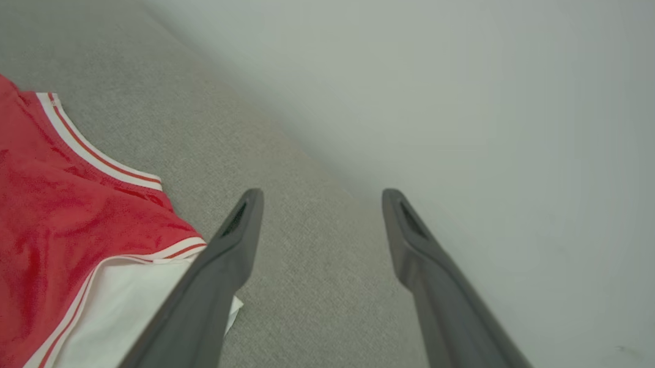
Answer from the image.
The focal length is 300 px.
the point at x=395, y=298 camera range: 345 mm
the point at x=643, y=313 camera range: 413 mm
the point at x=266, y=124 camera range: 443 mm
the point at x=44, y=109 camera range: 287 mm
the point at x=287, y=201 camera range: 359 mm
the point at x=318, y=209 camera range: 376 mm
